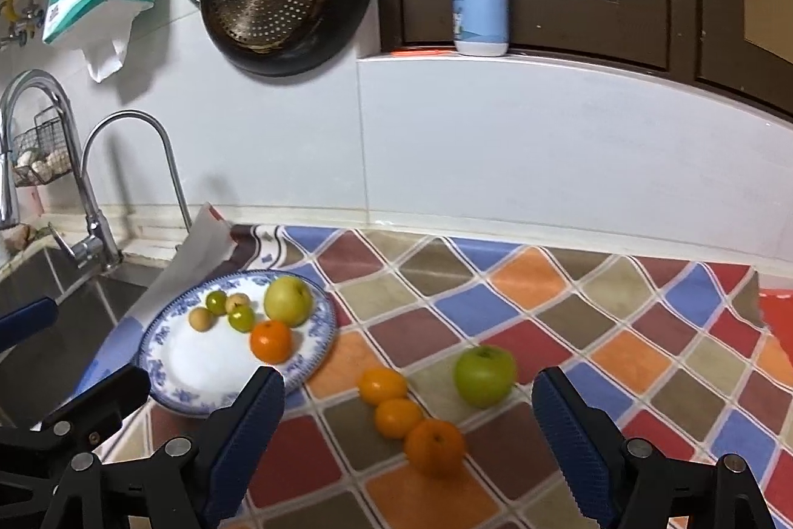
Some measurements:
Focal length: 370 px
(1) In a mirror-image copy of the picture, is the green apple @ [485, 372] farther left than the green round fruit @ [216, 298]? Format: JSON
Solution: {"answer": "yes"}
(2) If the robot shifts sideways to the camera's right, does it go toward or away from the plate @ [199, 372]? Format: JSON
Solution: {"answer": "away from"}
(3) After a quarter turn counterclockwise, is the green apple below or above the green round fruit @ [216, 298]? Format: JSON
Solution: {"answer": "above"}
